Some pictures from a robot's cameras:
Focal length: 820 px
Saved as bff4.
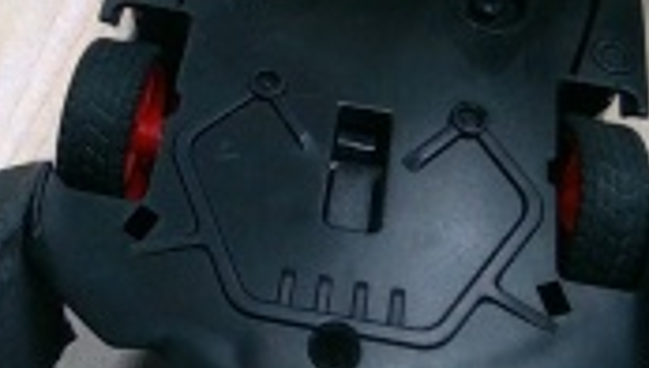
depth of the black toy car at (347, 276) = 7.7 cm.
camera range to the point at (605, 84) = 8.9 cm.
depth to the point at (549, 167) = 8.6 cm.
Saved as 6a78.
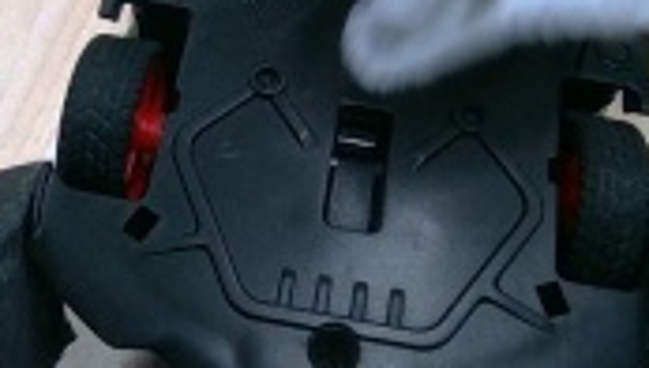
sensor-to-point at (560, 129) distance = 8.9 cm.
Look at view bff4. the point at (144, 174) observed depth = 8.4 cm.
